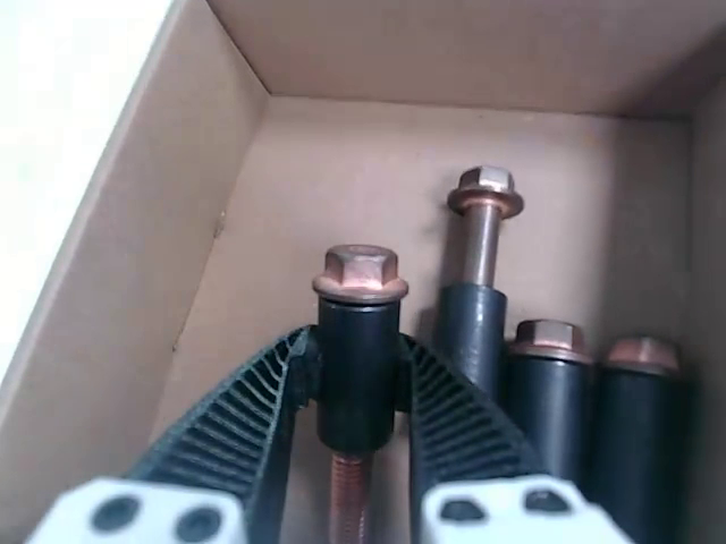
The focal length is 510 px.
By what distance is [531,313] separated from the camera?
0.144 m

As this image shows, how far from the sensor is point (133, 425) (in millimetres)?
152

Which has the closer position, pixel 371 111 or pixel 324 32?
pixel 324 32

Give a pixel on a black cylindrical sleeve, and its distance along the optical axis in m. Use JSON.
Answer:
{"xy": [357, 391], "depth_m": 0.120}

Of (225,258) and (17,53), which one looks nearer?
(225,258)

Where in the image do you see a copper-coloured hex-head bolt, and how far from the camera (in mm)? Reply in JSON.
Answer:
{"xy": [360, 275], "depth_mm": 118}

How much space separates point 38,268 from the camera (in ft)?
0.631

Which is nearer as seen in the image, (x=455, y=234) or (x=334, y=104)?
(x=455, y=234)

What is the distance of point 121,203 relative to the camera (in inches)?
5.37

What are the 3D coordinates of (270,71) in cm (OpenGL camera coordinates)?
(-3.6, 7.1, -18.1)

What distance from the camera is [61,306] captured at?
0.407 feet

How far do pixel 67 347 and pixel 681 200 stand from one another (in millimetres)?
167

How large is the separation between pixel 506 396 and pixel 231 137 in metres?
0.122

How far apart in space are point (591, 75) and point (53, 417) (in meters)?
0.169

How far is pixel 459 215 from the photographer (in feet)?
0.517

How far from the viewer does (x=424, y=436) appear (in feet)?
0.316

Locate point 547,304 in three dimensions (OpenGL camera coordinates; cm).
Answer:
(4.9, -0.9, -14.3)

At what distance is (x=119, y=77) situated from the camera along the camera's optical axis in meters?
0.220

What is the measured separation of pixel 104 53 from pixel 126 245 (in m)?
0.136
